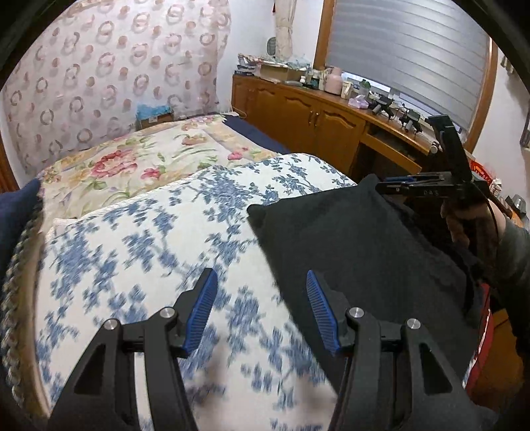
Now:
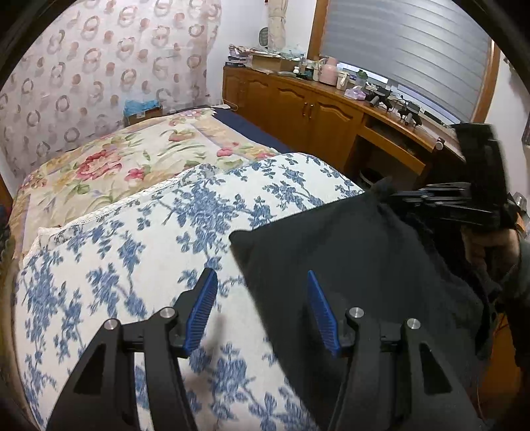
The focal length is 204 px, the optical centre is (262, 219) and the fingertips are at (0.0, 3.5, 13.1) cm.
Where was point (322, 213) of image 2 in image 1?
[320, 196]
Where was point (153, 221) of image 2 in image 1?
[183, 200]
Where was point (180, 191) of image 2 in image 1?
[204, 179]
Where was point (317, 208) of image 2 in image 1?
[316, 193]
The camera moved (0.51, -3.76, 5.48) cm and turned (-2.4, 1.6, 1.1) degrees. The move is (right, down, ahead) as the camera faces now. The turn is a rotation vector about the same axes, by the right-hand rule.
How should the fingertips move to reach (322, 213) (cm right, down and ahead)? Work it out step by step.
Same point in image 1: (320, 196)
Lens distortion: small
With the camera's turn undone = (320, 196) rotated by (2.4, -1.6, -1.1) degrees = (314, 186)
Shift in y = 186 − 213 = -27 px
Pixels from centre = 186 − 219 = -33 px
Depth = (focal length × move down − pixels from centre × move ahead) / shift = (204 × (-3.76) − (-33) × 5.48) / (-27) = (-767.04 − (-180.84)) / (-27) = -586.2 / (-27) = 21.7 cm
Right of the camera ≈ 6.6 cm
Down from the camera ≈ -0.7 cm
From the fingertips = (right, down, depth) − fingertips = (6.6, -0.7, 21.7) − (0.0, 3.5, 13.1) = (6.6, -4.2, 8.6) cm
Between the fingers? no
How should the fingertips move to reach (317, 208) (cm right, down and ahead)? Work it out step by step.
Same point in image 1: (316, 193)
Lens distortion: small
With the camera's turn undone = (316, 193) rotated by (2.4, -1.6, -1.1) degrees = (310, 183)
Shift in y = 183 − 208 = -25 px
Pixels from centre = 183 − 219 = -36 px
Depth = (focal length × move down − pixels from centre × move ahead) / shift = (204 × (-3.76) − (-36) × 5.48) / (-25) = (-767.04 − (-197.28)) / (-25) = -569.76 / (-25) = 22.8 cm
Right of the camera ≈ 6.3 cm
Down from the camera ≈ -1.3 cm
From the fingertips = (right, down, depth) − fingertips = (6.3, -1.3, 22.8) − (0.0, 3.5, 13.1) = (6.3, -4.8, 9.7) cm
Between the fingers? no
